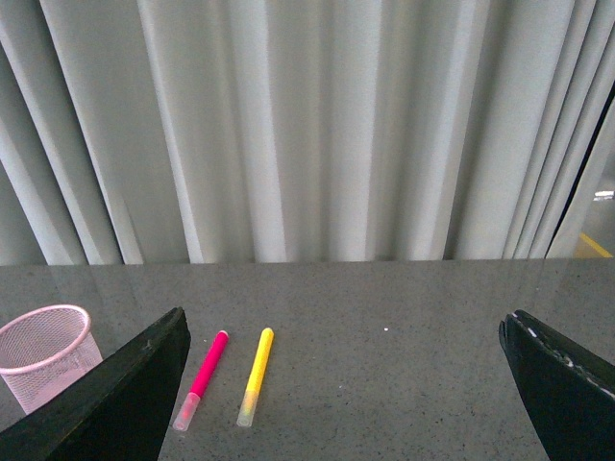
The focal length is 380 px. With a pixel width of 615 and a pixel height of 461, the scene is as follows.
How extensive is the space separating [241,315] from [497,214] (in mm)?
432

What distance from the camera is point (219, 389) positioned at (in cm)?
43.0

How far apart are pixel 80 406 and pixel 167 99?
52.4 cm

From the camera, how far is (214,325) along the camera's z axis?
52.7cm

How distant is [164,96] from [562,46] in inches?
20.34

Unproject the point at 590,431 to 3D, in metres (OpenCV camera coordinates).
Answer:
(0.053, 0.037, 0.071)

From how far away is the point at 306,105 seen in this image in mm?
586

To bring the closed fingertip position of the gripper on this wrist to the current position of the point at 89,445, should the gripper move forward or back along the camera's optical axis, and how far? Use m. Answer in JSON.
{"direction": "back", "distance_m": 0.037}

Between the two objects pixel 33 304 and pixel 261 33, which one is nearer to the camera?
pixel 261 33

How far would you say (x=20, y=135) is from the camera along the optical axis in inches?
21.29

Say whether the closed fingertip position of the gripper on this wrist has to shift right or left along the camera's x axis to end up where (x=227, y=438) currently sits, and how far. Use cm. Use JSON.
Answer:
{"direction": "left", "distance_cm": 8.8}

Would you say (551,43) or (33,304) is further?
(33,304)

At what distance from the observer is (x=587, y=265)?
635mm

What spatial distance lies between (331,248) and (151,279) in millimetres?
318

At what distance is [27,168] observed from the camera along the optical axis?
56.2 cm

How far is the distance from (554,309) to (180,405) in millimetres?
515

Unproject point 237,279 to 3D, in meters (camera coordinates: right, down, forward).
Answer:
(-0.115, 0.072, 0.629)

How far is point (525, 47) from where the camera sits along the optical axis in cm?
48.6

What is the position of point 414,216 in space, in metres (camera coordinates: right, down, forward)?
(0.182, -0.032, 0.652)

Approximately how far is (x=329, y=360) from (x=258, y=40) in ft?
1.357

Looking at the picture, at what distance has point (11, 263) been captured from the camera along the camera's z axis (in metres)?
0.682

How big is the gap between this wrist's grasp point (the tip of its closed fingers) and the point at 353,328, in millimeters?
430

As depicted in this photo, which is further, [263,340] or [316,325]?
[316,325]

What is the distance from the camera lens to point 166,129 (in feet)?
1.775

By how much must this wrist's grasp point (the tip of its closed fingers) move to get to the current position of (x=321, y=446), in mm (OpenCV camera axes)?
(5, 184, 271)
